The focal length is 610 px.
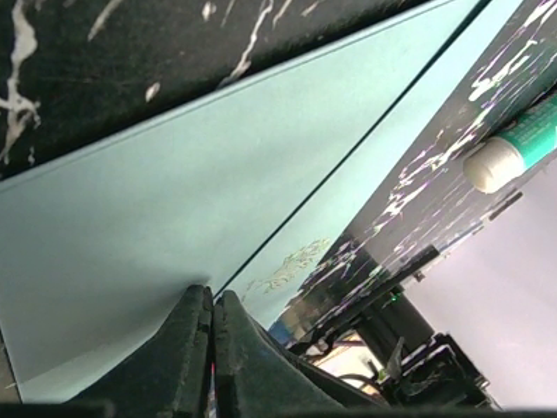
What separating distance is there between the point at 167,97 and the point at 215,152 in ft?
0.060

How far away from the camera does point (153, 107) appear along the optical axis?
71mm

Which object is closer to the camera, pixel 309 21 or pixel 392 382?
pixel 309 21

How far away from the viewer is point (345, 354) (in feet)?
2.028

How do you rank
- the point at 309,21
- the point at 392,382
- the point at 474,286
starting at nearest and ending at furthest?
the point at 309,21 → the point at 392,382 → the point at 474,286

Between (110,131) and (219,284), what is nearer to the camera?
(110,131)

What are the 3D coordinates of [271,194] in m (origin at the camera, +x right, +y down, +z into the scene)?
(-0.002, -0.003, 0.123)

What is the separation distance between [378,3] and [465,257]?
2.706 ft

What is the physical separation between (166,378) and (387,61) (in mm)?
64

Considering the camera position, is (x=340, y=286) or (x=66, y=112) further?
(x=340, y=286)

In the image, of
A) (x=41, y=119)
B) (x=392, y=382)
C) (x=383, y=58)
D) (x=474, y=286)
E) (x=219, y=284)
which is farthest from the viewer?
(x=474, y=286)

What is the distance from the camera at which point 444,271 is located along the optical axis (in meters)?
0.900

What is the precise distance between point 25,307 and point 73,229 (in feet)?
0.066

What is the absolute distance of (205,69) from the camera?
7.2 centimetres

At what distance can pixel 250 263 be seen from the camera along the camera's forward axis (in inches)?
6.18

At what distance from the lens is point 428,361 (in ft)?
1.894

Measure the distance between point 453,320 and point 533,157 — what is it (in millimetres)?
701

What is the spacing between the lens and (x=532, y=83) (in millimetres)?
224

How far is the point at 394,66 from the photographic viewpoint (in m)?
0.111

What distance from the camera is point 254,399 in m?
0.077

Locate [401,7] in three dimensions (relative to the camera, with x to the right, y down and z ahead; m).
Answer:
(0.019, -0.031, 0.096)

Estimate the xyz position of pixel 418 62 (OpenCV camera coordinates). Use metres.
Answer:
(0.026, -0.028, 0.119)

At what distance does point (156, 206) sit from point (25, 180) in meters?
0.029
